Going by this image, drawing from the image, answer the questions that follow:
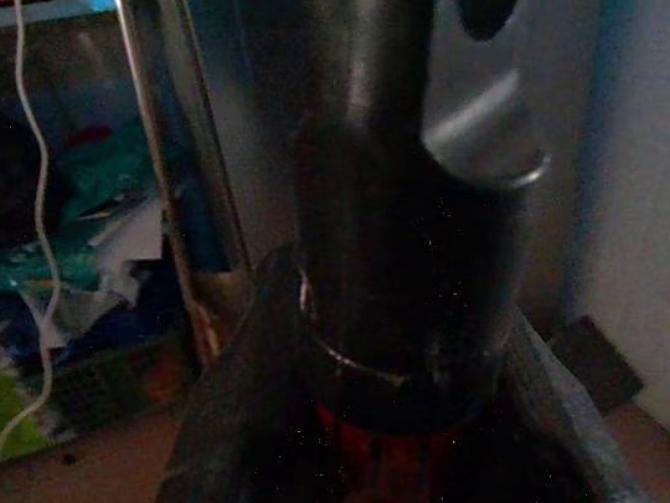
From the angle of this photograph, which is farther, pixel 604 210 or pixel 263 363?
pixel 604 210

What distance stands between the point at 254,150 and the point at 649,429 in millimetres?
875

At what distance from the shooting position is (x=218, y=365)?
0.065 metres

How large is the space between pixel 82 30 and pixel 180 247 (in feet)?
1.662

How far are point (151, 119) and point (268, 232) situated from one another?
0.959 feet

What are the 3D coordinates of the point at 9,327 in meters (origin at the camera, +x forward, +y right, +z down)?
(0.872, -0.563, 0.131)

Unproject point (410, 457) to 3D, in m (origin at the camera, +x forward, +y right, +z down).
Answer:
(0.062, 0.009, 0.025)

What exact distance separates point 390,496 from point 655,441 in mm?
1066

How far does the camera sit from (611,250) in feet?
3.022

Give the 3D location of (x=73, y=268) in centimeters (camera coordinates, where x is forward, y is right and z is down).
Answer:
(76.0, -39.4, 2.6)

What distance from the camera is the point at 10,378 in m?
0.889

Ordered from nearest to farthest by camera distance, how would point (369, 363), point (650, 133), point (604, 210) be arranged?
point (369, 363) → point (650, 133) → point (604, 210)

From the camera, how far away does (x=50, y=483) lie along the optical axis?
97.1 cm

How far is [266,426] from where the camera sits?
5.8 cm

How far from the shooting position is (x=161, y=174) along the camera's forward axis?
0.841 metres

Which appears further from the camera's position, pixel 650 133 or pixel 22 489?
pixel 22 489

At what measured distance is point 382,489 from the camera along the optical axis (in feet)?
0.217

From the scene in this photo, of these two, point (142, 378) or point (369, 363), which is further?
point (142, 378)

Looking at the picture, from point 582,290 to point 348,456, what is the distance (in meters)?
1.078

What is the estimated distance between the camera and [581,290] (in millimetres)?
1023

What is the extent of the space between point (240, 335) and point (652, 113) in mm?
889

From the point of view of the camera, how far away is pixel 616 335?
0.967 meters

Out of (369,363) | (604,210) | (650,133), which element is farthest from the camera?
(604,210)
